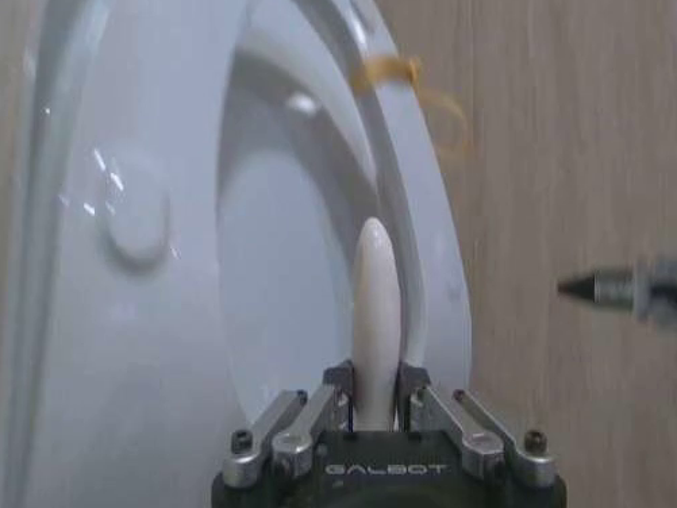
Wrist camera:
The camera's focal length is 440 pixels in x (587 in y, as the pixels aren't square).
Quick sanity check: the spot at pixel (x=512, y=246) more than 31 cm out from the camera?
yes
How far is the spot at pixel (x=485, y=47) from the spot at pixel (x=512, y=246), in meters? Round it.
0.28
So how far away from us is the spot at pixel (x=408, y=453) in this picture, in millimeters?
117
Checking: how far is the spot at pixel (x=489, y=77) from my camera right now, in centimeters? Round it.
77
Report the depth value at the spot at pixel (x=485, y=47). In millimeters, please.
780
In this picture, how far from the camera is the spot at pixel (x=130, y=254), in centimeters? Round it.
22
